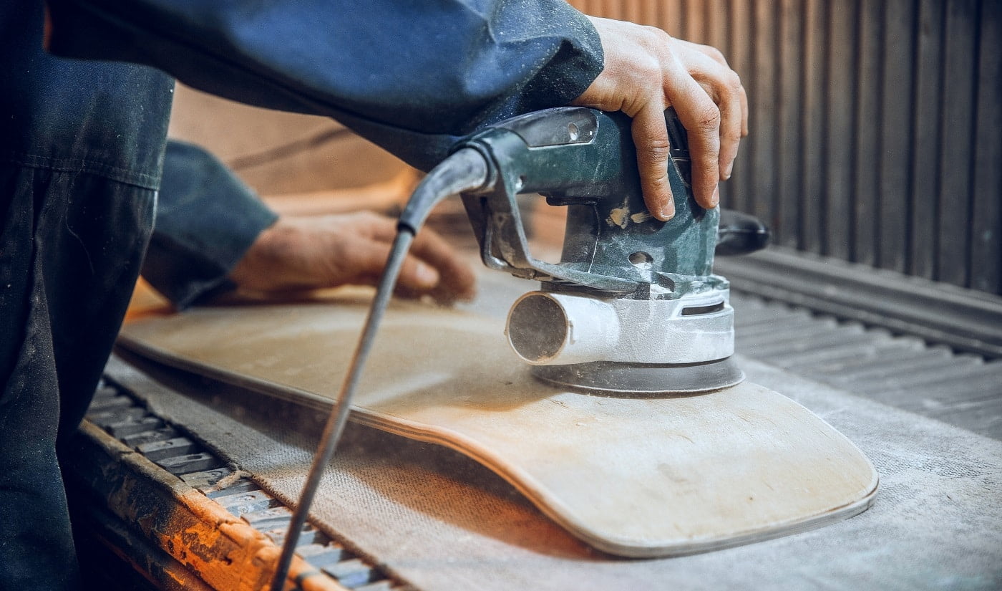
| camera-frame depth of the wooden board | 36 in |
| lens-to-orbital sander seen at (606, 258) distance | 39 in |
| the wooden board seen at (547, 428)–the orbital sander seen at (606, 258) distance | 6 in |
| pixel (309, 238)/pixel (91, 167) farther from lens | pixel (309, 238) |
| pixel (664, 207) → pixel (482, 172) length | 6 in |
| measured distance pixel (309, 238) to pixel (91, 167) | 17 in |
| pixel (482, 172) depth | 35 in |
